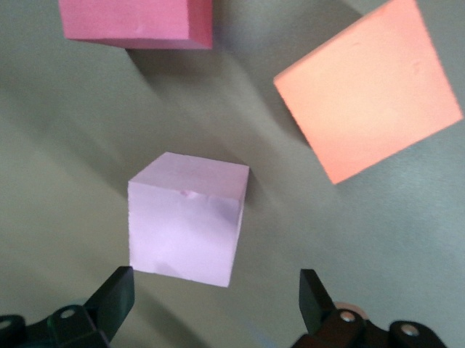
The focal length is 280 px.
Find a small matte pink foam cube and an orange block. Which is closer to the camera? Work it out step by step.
Small matte pink foam cube: at (186, 199), depth ≈ 14.9 cm
Orange block: at (370, 93), depth ≈ 12.3 cm
Comparison: 12.3 < 14.9
Answer: orange block
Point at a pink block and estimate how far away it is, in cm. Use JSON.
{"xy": [165, 25], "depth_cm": 12.3}
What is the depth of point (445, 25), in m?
0.161
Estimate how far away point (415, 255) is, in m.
0.213
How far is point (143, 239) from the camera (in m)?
0.161
